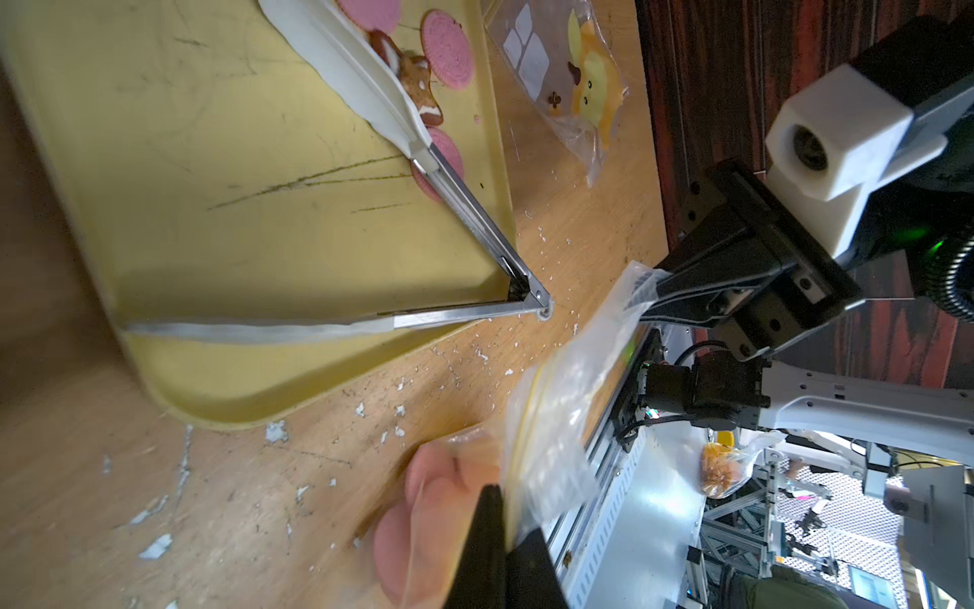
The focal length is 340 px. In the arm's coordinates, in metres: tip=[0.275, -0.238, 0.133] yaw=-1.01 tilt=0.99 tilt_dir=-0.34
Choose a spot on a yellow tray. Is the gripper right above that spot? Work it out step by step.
Yellow tray: at (241, 204)
Where the gripper would land: (313, 427)
Error right in the image ≈ -0.036 m
Error up in the image ≈ 0.097 m
Image right, in the arm's axes = (cos(yaw), sin(yaw)) = (cos(-1.01), sin(-1.01)) = (0.532, -0.847)
Image up, in the arm's axes = (-sin(yaw), cos(yaw)) = (0.847, 0.532)
Move = error right · image right + error up · image up = -0.036 · (0.532, -0.847) + 0.097 · (0.847, 0.532) = (0.063, 0.082) m
Target = tip + move = (0.275, -0.238) + (0.063, 0.082) = (0.338, -0.156) m
Length of the move = √(0.063² + 0.082²) = 0.103 m
Lined up (within 0.02 m)? 0.103 ≥ 0.02, so no
